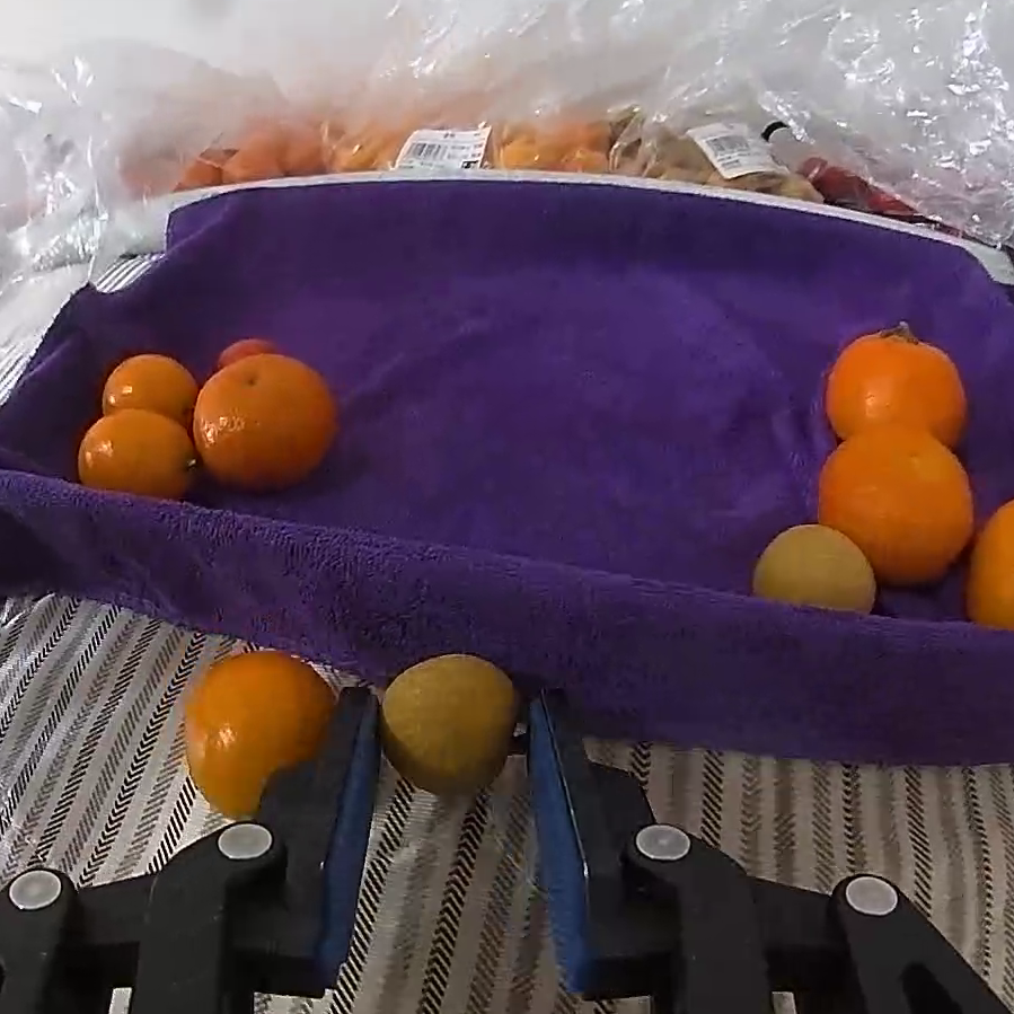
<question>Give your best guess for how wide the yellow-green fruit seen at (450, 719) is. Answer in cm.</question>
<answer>2 centimetres</answer>
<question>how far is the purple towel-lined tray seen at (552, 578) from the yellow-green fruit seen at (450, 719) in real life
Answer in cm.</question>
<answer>3 centimetres</answer>
